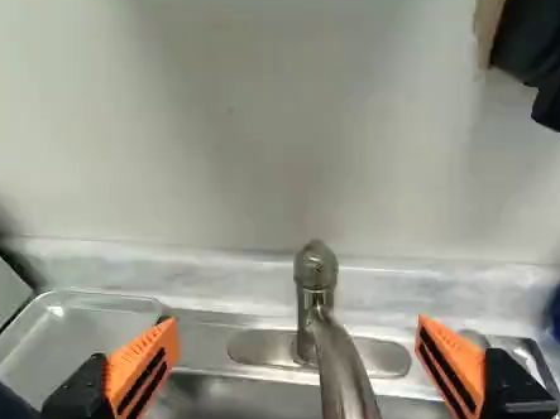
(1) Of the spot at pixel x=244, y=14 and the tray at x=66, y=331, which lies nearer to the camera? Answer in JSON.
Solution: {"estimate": "spot at pixel x=244, y=14"}
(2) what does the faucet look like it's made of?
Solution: It looks like metal with a brushed, silvery finish.
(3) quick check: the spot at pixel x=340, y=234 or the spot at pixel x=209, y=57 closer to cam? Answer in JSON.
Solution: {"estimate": "spot at pixel x=209, y=57"}
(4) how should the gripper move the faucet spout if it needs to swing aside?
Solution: Push it gently sideways near its free end and stop if it resists, since the base is fixed.
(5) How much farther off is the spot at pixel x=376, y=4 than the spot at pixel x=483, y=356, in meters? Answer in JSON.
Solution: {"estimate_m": 0.157}
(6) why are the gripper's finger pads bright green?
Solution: They aren't green, the pads are orange with black stripes.
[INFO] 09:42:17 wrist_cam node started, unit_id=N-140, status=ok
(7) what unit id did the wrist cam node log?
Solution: The logged unit id is N-140.
